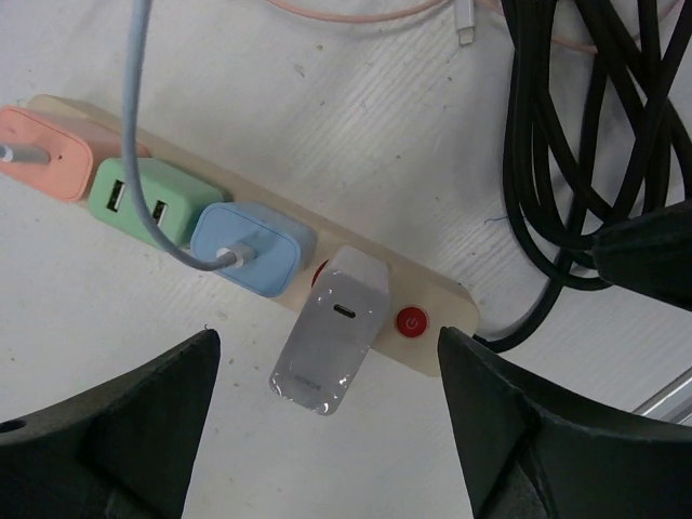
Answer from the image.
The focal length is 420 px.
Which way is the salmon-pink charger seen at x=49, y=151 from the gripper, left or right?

Left.

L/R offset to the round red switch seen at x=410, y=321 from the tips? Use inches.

Right: 1.5 inches.

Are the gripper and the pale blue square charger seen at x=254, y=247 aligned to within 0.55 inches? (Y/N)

N.

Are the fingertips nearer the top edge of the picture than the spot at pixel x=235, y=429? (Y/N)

Y.

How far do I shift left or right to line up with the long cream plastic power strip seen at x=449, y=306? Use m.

Right: 0.056 meters.

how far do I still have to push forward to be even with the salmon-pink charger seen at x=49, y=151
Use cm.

About 6.2 centimeters.

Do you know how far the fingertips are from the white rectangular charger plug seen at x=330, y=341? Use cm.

About 0.7 centimeters.

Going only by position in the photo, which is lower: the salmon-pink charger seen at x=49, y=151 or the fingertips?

The fingertips.

